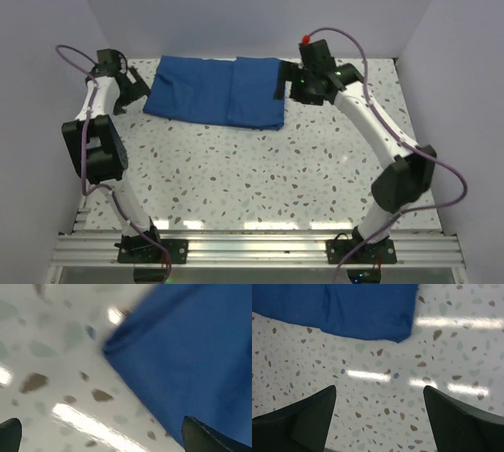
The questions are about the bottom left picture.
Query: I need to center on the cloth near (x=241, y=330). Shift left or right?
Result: right
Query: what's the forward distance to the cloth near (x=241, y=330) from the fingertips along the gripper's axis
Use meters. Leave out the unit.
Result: 0.111
